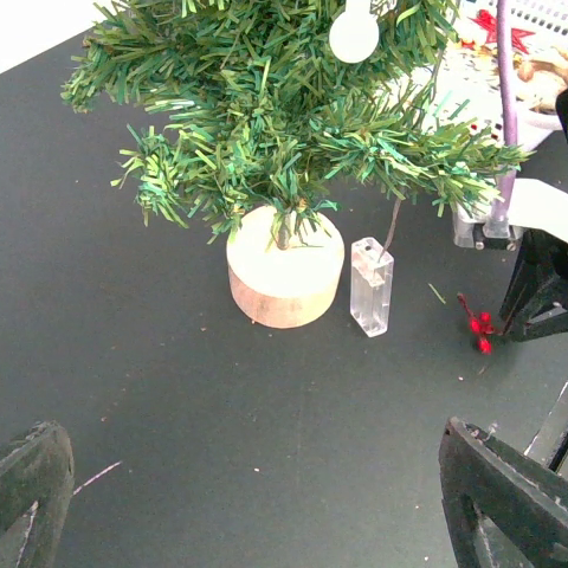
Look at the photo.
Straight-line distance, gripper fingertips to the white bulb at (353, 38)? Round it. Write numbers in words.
Twelve centimetres.
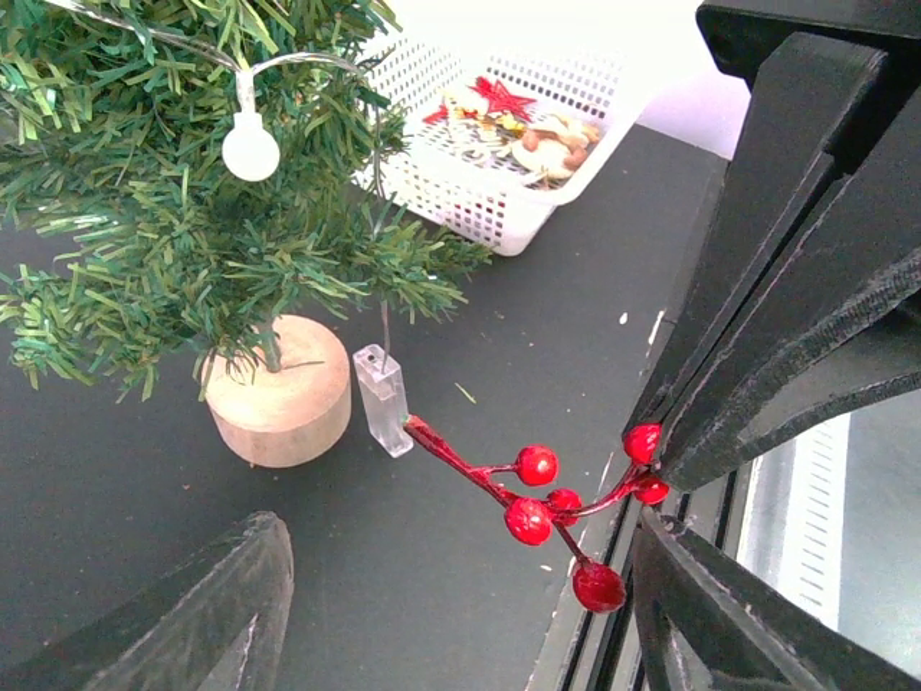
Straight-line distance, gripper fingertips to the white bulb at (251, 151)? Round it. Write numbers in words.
Twelve centimetres.
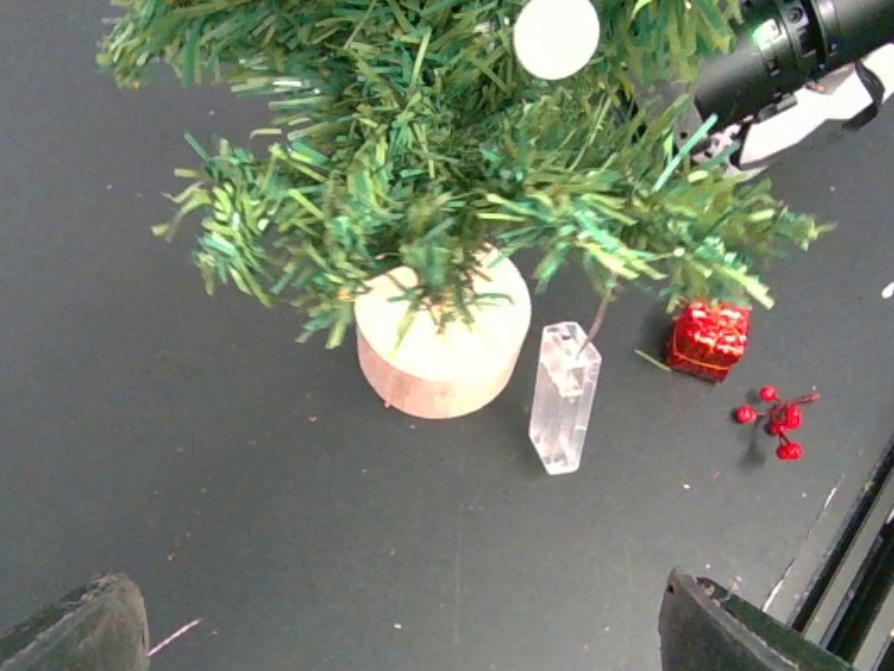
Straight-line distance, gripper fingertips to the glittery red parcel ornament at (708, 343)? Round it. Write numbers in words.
Thirty-three centimetres.
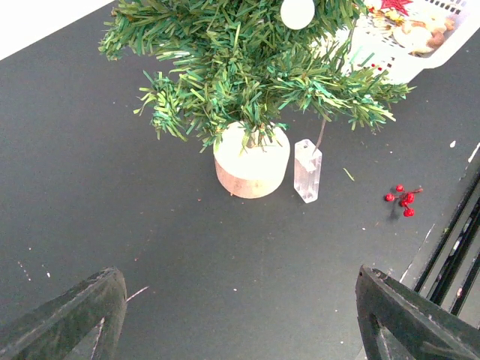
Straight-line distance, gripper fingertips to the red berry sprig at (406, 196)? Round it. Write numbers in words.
Thirty-five centimetres.
